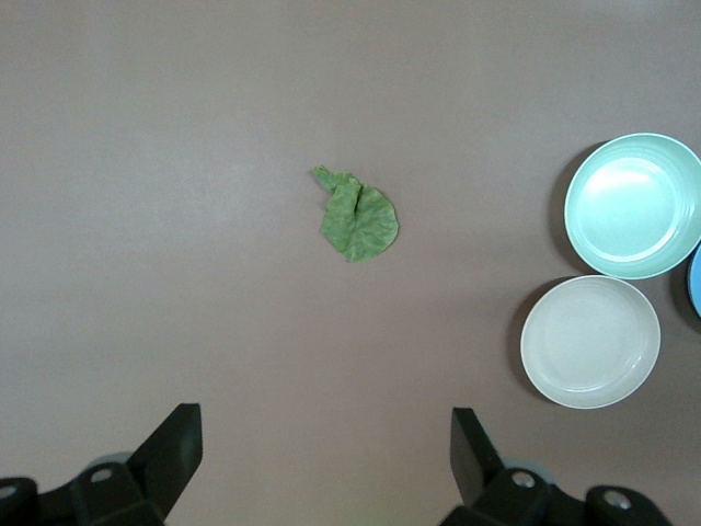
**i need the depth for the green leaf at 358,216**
Roughly 60.0 centimeters.

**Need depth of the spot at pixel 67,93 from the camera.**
Estimated at 59.0 centimeters.

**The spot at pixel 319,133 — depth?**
The depth is 59.3 centimeters.

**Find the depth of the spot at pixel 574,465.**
About 65.1 centimeters from the camera.

